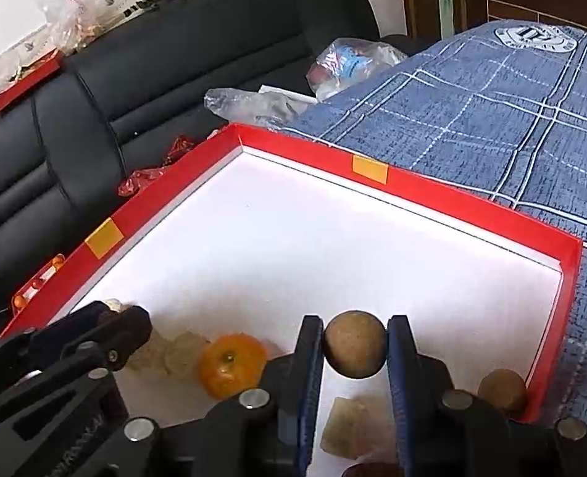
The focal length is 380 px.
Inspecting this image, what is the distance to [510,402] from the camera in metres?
0.112

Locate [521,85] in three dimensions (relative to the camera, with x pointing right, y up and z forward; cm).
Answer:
(21.6, 15.1, 29.8)

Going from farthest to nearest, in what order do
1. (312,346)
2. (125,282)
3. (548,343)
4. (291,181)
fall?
(291,181) → (125,282) → (548,343) → (312,346)

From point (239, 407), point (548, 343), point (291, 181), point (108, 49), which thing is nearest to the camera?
point (239, 407)

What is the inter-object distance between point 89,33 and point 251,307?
3.265 feet

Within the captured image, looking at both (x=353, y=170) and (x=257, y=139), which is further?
(x=257, y=139)

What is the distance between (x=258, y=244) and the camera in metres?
0.217

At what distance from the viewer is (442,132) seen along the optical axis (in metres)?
0.272

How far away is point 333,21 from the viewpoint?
3.102 feet

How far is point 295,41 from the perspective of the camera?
3.109 feet

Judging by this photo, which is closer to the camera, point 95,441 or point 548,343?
point 95,441

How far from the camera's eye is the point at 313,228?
217 mm

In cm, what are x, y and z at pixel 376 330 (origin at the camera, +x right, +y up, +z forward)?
(2.4, -2.7, 10.8)

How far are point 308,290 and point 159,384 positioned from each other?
89mm

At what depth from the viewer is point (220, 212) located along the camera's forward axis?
0.243m

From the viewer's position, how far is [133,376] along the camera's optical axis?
173 millimetres

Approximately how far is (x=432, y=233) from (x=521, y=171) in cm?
9.1

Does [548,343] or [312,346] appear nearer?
[312,346]

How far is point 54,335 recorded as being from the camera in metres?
0.138

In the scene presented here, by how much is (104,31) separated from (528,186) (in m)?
1.071

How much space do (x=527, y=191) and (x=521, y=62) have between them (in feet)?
0.752

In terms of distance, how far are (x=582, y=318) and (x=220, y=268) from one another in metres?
0.193

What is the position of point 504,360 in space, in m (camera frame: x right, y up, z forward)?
(0.089, -0.054, 0.139)
